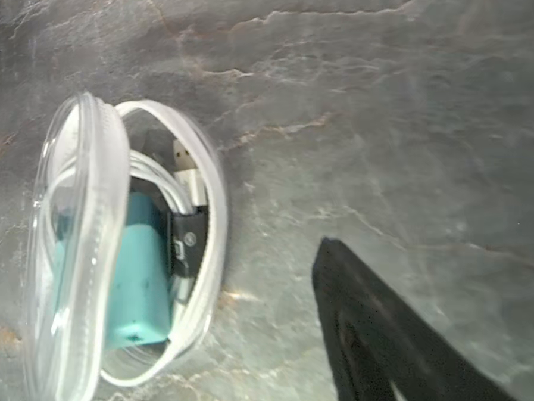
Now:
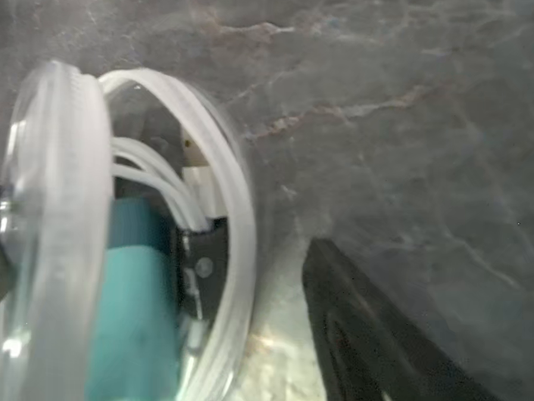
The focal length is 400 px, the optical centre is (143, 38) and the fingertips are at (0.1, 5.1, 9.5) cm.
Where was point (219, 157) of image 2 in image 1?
[204, 163]
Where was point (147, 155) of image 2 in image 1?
[149, 162]
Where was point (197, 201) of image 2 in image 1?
[186, 193]
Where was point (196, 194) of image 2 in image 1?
[185, 189]
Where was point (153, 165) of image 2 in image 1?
[154, 169]
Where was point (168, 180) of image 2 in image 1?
[166, 179]
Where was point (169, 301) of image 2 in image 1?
[164, 265]
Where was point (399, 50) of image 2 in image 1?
[317, 89]
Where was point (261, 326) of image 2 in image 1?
[230, 284]
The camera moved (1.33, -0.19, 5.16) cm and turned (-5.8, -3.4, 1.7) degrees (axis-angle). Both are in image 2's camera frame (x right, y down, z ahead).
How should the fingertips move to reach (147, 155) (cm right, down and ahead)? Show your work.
Same point in image 1: (149, 162)
Lens distortion: small
With the camera's turn undone = (149, 162) rotated by (5.8, 3.4, -1.7) degrees = (175, 119)
Disparity in y = 119 − 155 = -36 px
Pixels from centre = 119 − 38 = 81 px
Depth = (focal length × move down − pixels from centre × move ahead) / disparity = (400 × (-0.19) − 81 × 5.16) / (-36) = (-76 − 417.96) / (-36) = -493.96 / (-36) = 13.7 cm
Right of the camera ≈ 0.1 cm
Down from the camera ≈ 3.7 cm
From the fingertips = (right, down, depth) − fingertips = (0.1, 3.7, 13.7) − (0.1, 5.1, 9.5) = (0.0, -1.4, 4.2) cm
Would closing now pinch that exact spot? no
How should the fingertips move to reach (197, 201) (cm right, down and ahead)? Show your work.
Same point in image 1: (186, 193)
Lens distortion: small
With the camera's turn undone = (186, 193) rotated by (5.8, 3.4, -1.7) degrees = (212, 147)
Disparity in y = 147 − 201 = -54 px
Pixels from centre = 147 − 38 = 109 px
Depth = (focal length × move down − pixels from centre × move ahead) / disparity = (400 × (-0.19) − 109 × 5.16) / (-54) = (-76 − 562.44) / (-54) = -638.44 / (-54) = 11.8 cm
Right of the camera ≈ 1.6 cm
Down from the camera ≈ 4.5 cm
From the fingertips = (right, down, depth) − fingertips = (1.6, 4.5, 11.8) − (0.1, 5.1, 9.5) = (1.5, -0.6, 2.3) cm
Would closing now pinch that exact spot? no
